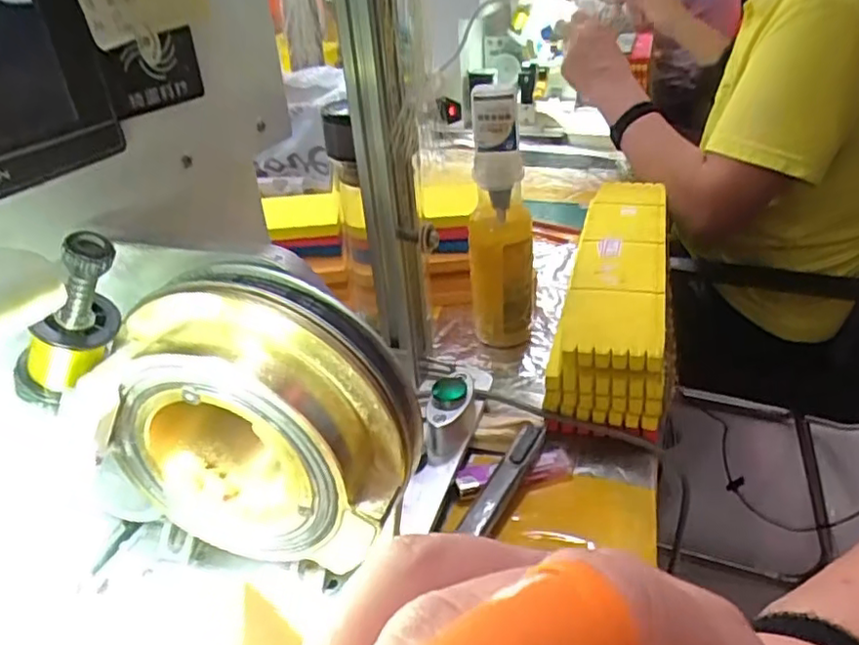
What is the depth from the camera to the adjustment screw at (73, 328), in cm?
21.9
